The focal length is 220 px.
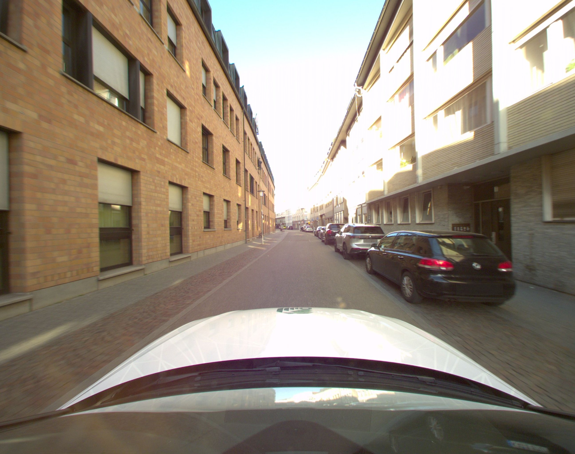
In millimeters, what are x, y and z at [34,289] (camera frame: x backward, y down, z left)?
(-4368, 1286, 5225)

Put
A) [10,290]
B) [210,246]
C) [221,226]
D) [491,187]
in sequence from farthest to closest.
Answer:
[221,226] > [210,246] > [491,187] > [10,290]

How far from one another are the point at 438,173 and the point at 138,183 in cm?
1069

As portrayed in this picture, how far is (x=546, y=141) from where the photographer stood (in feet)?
14.0

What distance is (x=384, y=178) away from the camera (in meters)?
12.5

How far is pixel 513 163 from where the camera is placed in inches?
227

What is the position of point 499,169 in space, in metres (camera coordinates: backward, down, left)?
(-6.31, -1.64, -6.09)

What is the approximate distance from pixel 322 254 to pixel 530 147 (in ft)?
25.7

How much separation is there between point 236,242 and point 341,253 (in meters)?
9.17

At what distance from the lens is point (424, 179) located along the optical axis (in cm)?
871

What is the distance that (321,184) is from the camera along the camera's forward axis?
48.4 meters

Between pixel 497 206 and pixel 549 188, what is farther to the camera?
pixel 497 206

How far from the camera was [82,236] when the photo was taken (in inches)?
211

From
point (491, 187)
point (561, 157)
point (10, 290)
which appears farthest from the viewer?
point (491, 187)

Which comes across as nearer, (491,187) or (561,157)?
(561,157)

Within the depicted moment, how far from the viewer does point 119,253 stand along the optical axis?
6.96 metres

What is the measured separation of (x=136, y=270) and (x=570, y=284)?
11.2 m

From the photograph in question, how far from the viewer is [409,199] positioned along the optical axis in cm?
1101

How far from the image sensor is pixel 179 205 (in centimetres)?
1006

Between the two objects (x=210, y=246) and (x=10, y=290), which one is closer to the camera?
(x=10, y=290)

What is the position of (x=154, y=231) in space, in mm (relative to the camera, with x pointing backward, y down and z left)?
(-7897, 215, 5049)

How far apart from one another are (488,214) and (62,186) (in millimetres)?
12393

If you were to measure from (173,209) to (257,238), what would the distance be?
55.7ft
